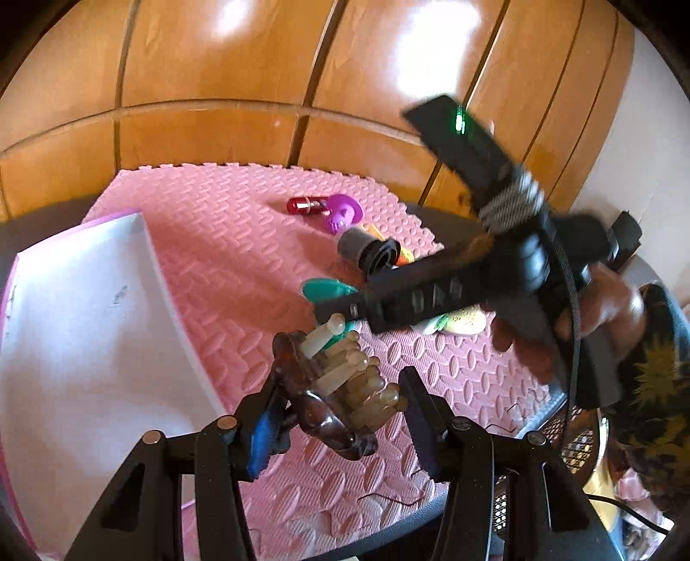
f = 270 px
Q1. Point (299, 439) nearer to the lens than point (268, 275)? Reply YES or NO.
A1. YES

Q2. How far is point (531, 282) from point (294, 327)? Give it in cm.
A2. 19

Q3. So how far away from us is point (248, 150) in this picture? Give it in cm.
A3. 45

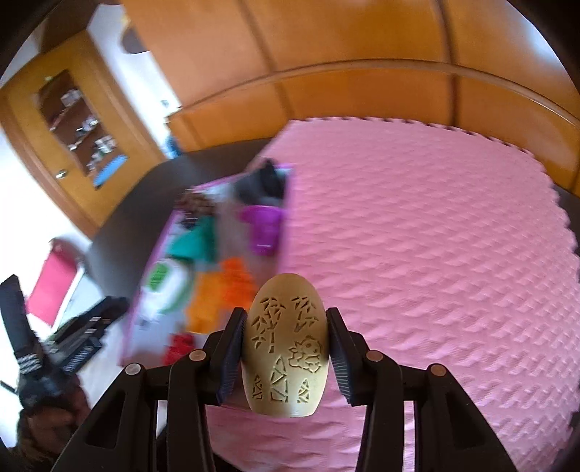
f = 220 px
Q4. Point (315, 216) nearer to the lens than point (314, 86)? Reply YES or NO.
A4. YES

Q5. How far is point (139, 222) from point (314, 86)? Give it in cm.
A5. 56

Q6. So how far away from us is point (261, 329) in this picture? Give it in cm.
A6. 10

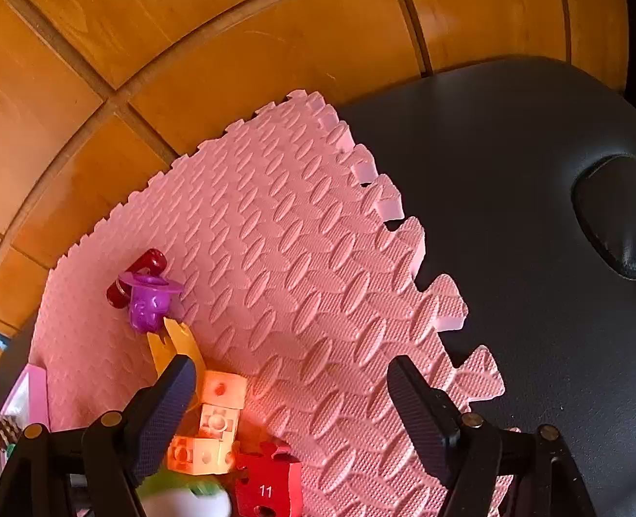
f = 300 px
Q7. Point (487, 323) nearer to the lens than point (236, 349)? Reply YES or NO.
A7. YES

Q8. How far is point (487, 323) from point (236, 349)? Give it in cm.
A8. 15

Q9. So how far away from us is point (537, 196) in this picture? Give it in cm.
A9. 17

